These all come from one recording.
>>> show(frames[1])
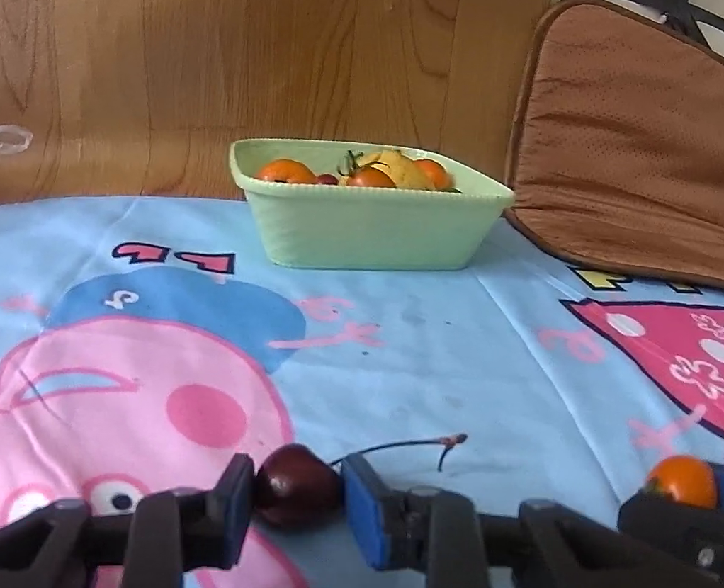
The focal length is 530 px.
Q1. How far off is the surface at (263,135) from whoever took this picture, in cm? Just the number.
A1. 45.9

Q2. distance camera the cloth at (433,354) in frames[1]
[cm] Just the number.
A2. 24.0

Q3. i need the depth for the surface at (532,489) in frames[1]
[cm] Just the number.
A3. 17.1

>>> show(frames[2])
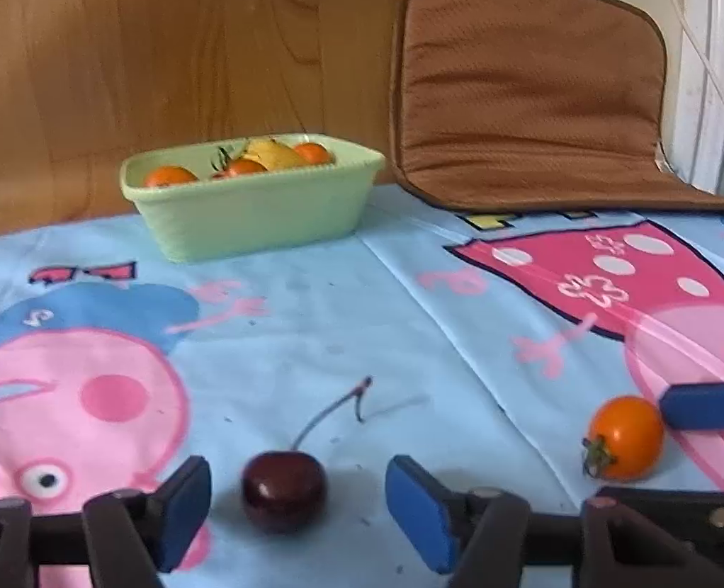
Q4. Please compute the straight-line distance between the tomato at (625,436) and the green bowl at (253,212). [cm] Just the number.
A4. 23.9

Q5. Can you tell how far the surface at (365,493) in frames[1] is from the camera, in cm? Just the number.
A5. 11.6

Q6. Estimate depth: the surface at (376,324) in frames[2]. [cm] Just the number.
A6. 25.3

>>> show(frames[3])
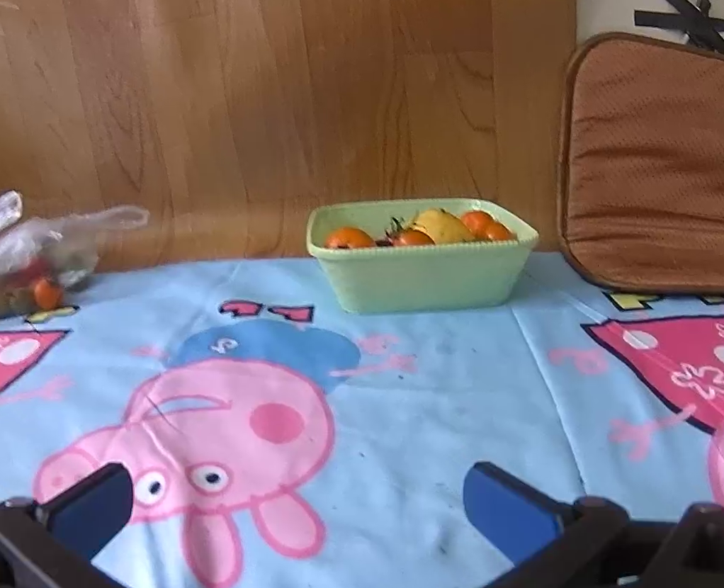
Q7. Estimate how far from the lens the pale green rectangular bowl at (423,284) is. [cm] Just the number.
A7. 37.3

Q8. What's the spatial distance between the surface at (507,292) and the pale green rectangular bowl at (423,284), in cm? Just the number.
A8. 7.1

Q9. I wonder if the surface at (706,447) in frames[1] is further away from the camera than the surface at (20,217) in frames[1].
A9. no

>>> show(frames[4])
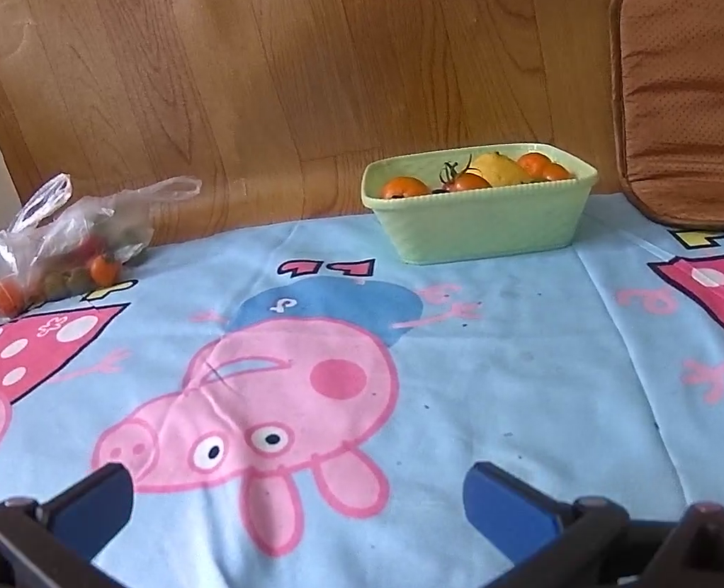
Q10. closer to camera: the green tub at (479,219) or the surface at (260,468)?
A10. surface at (260,468)

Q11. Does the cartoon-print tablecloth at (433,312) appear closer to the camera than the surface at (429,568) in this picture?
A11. no

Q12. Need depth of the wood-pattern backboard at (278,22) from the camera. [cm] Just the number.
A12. 47.1

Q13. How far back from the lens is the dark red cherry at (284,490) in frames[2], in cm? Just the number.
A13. 13.9

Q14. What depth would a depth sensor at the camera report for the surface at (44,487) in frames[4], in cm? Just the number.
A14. 22.4

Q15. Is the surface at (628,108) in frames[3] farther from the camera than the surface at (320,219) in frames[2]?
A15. yes

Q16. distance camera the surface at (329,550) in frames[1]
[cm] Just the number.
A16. 14.0

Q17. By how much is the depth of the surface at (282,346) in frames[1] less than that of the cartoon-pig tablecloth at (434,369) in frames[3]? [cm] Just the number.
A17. 7.9

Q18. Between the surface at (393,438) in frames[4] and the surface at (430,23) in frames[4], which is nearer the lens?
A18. surface at (393,438) in frames[4]

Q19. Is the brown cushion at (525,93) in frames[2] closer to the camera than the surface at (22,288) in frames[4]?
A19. no

